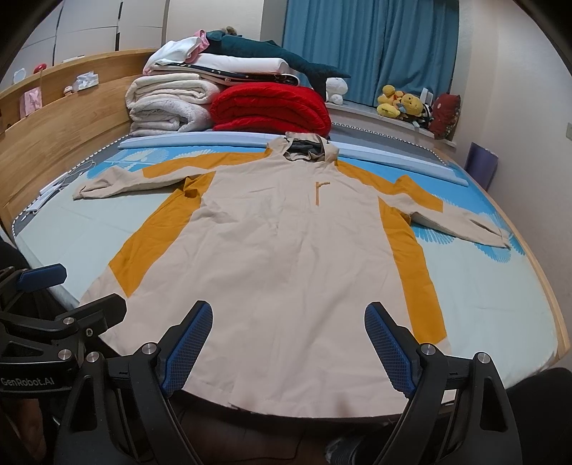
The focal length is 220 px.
Calculate the distance from the surface at 256,336 to the surface at 314,390. In centimeters, please. Tell me briefly.
Best guess: 10.3cm.
Can you tell how far the surface at 314,390 is from the camera (centimeters)? Answer in a sentence.
Its depth is about 21.6cm.
Need the closer of the surface at 420,140 and the surface at 180,126 to the camera. Answer in a sentence.
The surface at 180,126 is in front.
The surface at 363,288 further away than the surface at 338,178?
no
what's the gap in depth from the surface at 256,336 to the surface at 334,105
In centimeters, please. Tell me briefly.
Around 96.2cm deeper.
Checking: how far is the surface at 363,288 from the surface at 334,105 (centimeters)? Tell me briefly.
About 134.1cm.
